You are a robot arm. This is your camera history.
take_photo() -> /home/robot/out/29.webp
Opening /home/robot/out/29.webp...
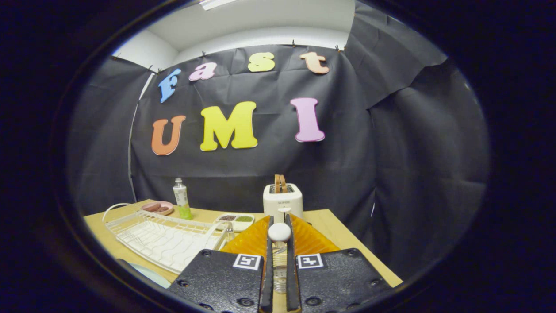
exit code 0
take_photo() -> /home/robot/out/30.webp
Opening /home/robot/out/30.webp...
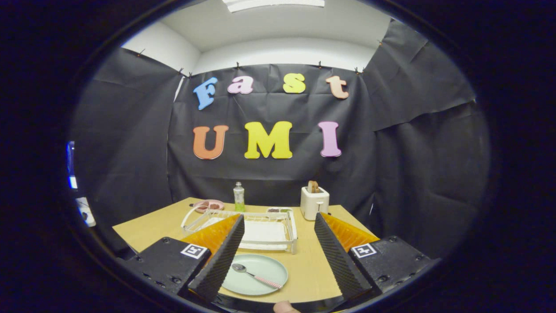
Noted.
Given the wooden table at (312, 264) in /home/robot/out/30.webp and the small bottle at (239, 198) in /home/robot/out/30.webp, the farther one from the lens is the small bottle.
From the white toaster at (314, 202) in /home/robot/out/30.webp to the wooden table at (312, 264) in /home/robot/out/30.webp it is 38.4cm.
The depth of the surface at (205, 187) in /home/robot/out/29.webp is 71.7cm.
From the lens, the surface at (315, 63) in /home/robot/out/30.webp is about 105.5cm away.
